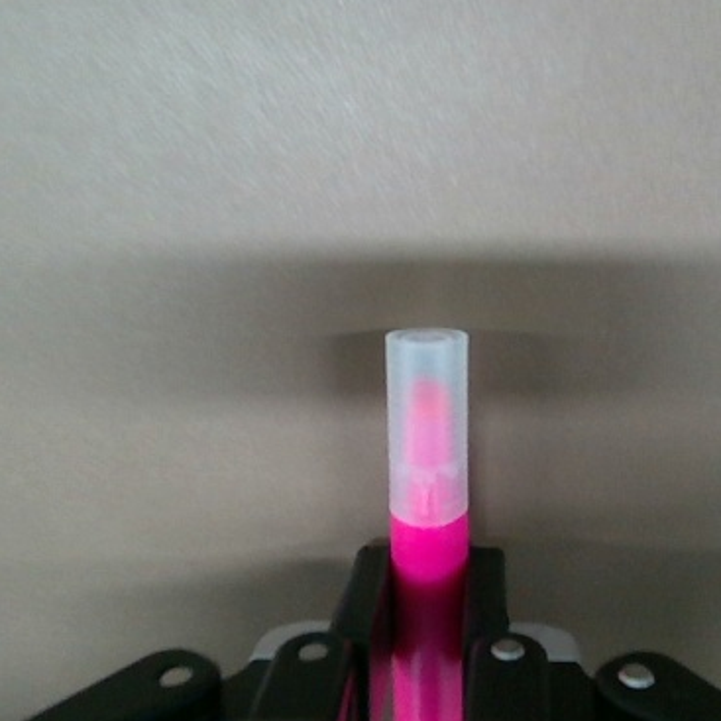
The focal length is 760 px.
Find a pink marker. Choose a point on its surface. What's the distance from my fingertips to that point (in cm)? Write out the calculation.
Where the fingertips would meet: at (427, 595), depth ≈ 16.4 cm
Pink marker: at (427, 358), depth ≈ 13.8 cm
Forward = object depth - fingertip depth = 13.8 - 16.4 = -2.6 cm
Right of the fingertips ≈ 0.2 cm
Down from the fingertips ≈ -5.3 cm
Straight-line distance = √(forward² + right² + down²) = √((-2.6)² + 0.2² + (-5.3)²) = 5.9 cm
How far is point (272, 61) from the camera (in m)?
0.145
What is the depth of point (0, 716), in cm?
16.4
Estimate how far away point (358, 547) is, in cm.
16.1
